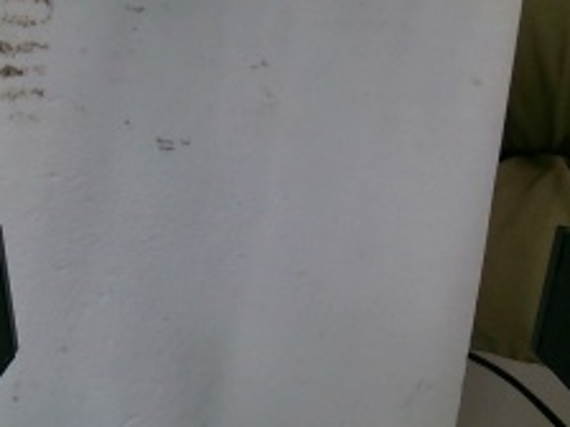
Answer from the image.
**Question:** distance from camera to the spot at pixel (316, 92)?
**Answer:** ~0.268m

**Question:** How far do you reckon the spot at pixel (97, 57) is from the spot at pixel (459, 227)?
**Answer:** ~0.192m

**Question:** What's the spatial distance between the spot at pixel (192, 11) and the spot at pixel (263, 291)?
**Answer:** ~0.137m

**Question:** In three-dimensional space, how far apart are the spot at pixel (316, 92) and the spot at pixel (377, 67)?
**Answer:** ~0.032m

**Question:** What's the distance from my viewpoint to the spot at pixel (459, 227)?
**Answer:** ~0.280m

**Question:** Depth estimate for the spot at pixel (377, 67), please.
**Answer:** ~0.272m

